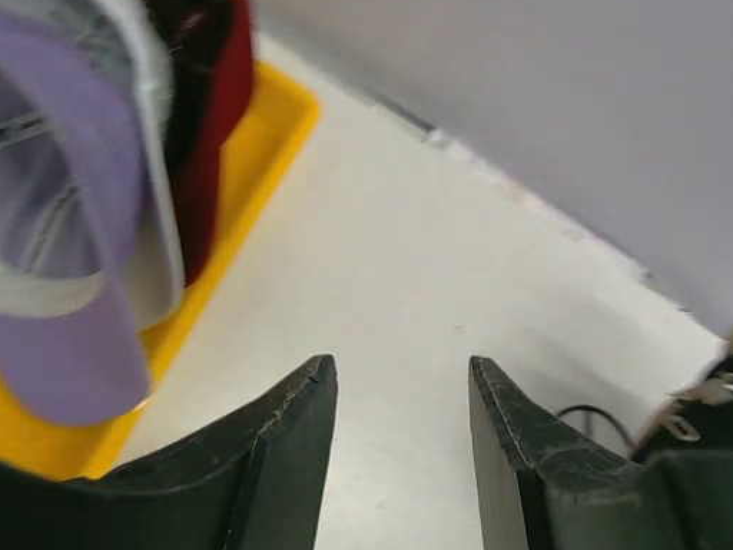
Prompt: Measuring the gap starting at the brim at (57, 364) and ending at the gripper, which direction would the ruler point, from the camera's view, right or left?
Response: Right.

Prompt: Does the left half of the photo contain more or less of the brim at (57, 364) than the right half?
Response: More.

